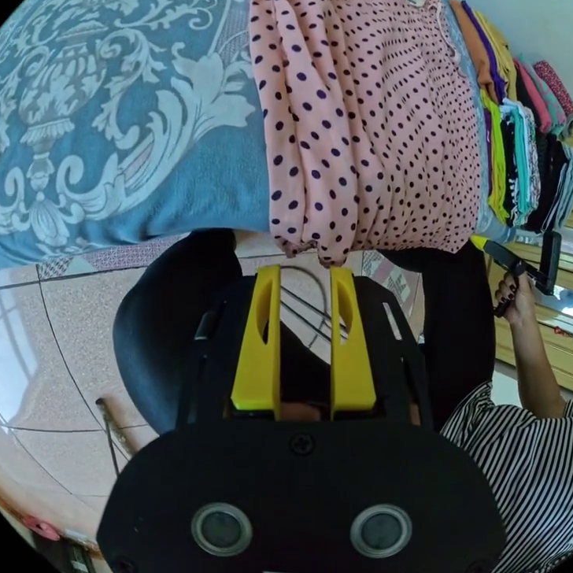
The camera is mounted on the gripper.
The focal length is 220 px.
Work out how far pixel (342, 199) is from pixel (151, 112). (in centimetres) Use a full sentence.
The vector from pixel (342, 199) to pixel (151, 112) has a length of 17.5 cm.

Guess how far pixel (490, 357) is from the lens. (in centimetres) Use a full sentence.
In camera coordinates, pixel (490, 357) has a depth of 38.7 cm.

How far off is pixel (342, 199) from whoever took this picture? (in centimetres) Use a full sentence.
The estimated depth of pixel (342, 199) from the camera is 18.9 cm.

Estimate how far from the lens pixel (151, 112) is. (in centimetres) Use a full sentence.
Seen from the camera, pixel (151, 112) lies at a depth of 11.2 cm.

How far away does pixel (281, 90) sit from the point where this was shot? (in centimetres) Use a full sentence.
Pixel (281, 90) is at a depth of 14.0 cm.

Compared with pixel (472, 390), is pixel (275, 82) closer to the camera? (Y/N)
Y

